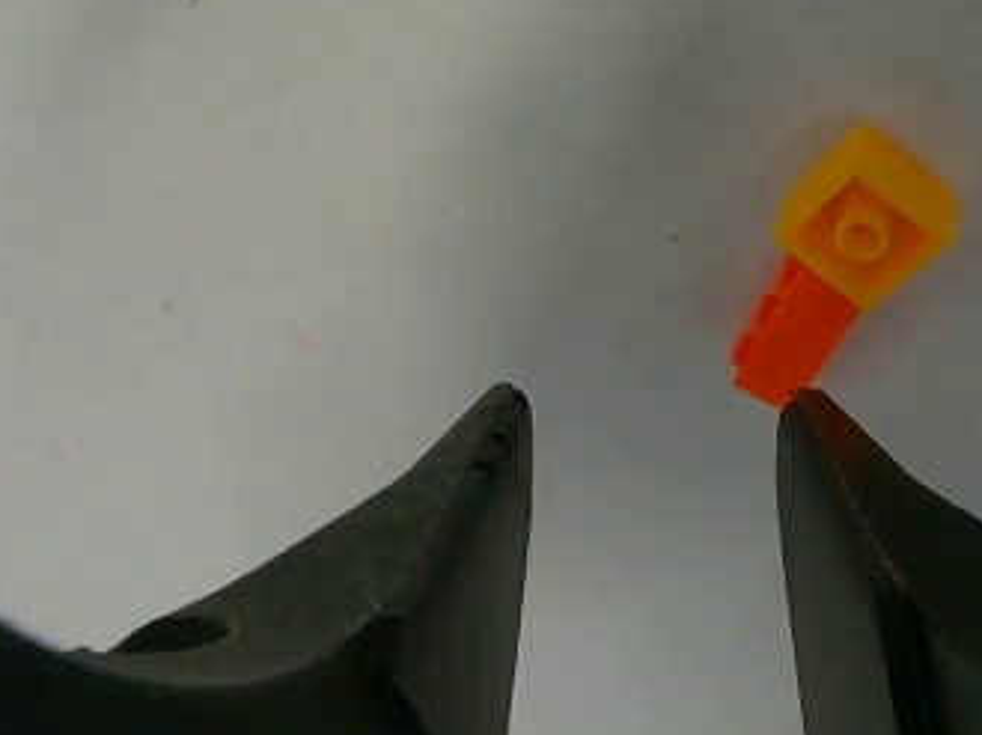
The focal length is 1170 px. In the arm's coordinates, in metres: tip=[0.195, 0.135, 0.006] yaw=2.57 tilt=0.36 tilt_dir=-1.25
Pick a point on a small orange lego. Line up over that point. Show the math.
Small orange lego: at (804, 319)
Where the gripper would land: (699, 306)
Error right in the picture ≈ 0.016 m
Error up in the picture ≈ 0.007 m
Picture right, in the arm's axes = (cos(yaw), sin(yaw)) = (cos(2.57), sin(2.57)) = (-0.841, 0.541)
Picture up, in the arm's axes = (-sin(yaw), cos(yaw)) = (-0.541, -0.841)
Move = error right · picture right + error up · picture up = 0.016 · (-0.841, 0.541) + 0.007 · (-0.541, -0.841) = (-0.017, 0.003) m
Target = tip + move = (0.195, 0.135) + (-0.017, 0.003) = (0.178, 0.138) m
Length of the move = √((-0.017)² + 0.003²) = 0.017 m
Already lined up (within 0.02 m)? 0.017 < 0.02, so yes
